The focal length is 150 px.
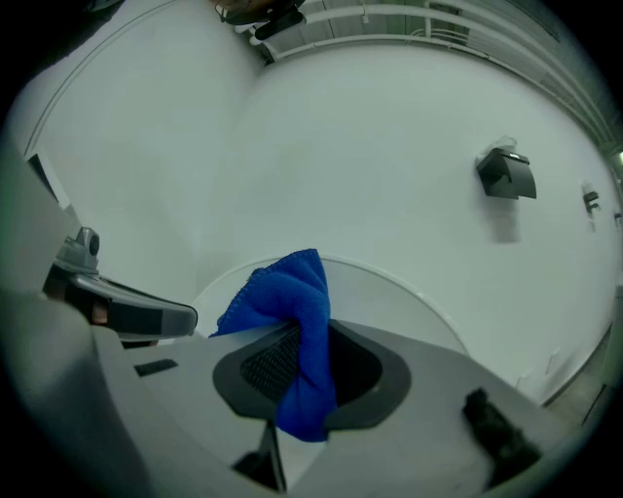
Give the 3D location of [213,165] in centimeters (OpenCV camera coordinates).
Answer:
(-49.0, -40.5, 58.2)

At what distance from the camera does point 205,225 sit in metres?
0.540

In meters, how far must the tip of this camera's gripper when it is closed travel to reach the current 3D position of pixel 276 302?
0.024

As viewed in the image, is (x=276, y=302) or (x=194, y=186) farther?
(x=194, y=186)

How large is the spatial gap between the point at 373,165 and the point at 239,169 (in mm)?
508

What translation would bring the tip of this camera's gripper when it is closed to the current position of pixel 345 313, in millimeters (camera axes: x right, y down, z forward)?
(83, 107, 233)

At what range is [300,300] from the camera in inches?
4.03

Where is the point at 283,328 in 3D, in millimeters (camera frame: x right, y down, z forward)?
(-20, 52, 89)

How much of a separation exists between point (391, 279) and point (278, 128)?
0.689 m

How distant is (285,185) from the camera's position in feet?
1.461

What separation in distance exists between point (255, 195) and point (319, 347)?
0.505 metres

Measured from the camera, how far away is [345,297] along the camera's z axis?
34.6 centimetres

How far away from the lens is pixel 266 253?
1.403 feet

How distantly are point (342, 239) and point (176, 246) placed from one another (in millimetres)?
602

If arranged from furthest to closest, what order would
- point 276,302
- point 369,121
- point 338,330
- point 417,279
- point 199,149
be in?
point 199,149, point 369,121, point 417,279, point 276,302, point 338,330

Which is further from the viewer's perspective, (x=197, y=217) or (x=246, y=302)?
(x=197, y=217)

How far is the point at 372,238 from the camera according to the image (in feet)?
1.144

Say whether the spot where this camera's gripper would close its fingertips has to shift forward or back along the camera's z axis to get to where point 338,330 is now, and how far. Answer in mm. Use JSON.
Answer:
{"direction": "back", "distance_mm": 22}

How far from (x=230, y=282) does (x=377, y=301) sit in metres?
0.452

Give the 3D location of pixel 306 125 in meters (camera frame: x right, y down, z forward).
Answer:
(-0.030, -0.470, 0.467)

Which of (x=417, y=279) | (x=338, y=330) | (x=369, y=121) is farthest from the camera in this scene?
(x=369, y=121)

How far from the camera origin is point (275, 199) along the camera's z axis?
0.447 m

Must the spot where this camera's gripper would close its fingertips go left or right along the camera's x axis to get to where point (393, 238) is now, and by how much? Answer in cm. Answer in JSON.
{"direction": "right", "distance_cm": 20.2}

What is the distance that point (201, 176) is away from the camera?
525 mm

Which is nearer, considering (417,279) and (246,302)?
(246,302)

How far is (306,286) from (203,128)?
882mm

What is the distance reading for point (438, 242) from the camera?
0.982ft
